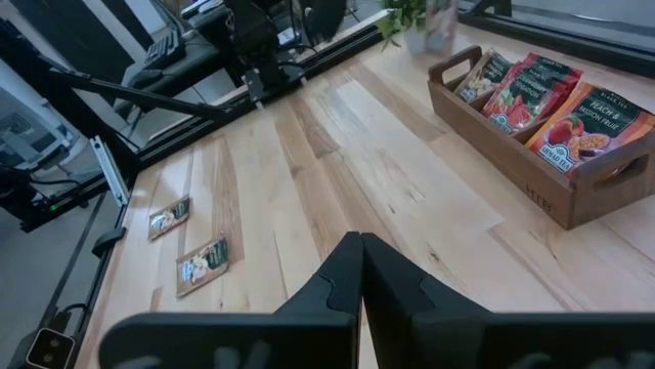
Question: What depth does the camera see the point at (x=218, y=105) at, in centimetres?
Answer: 76.1 cm from the camera.

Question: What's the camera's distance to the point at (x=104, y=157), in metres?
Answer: Its depth is about 0.650 m.

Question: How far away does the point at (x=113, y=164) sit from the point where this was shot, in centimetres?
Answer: About 65.5 cm.

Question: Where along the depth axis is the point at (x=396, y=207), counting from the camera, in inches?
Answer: The point at (x=396, y=207) sits about 14.4 in away.

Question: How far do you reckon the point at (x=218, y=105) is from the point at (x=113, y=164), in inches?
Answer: The distance is about 9.8 in.

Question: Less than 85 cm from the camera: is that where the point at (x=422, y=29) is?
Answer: yes

